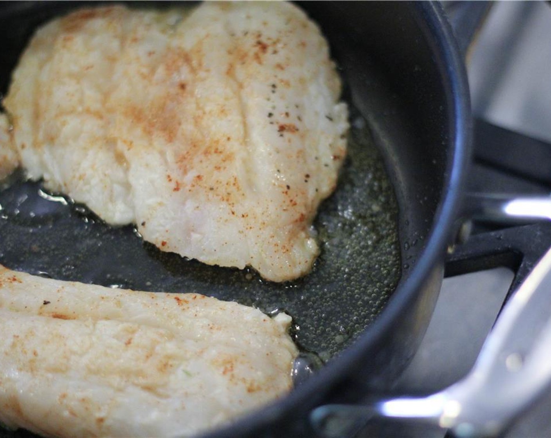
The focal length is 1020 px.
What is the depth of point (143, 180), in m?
0.37
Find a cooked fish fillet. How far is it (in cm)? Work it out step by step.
Pixel: (189, 125)
Opposite edges: (13, 76), (337, 169)
Apparent size = √((337 − 13)² + (169 − 76)²) = 337 px
Real size ≈ 12.5 cm
Depth = focal length × real size / apparent size = 1020 × 12.5 / 337 = 37.8 cm
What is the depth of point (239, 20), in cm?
39.5
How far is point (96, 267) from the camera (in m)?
0.37
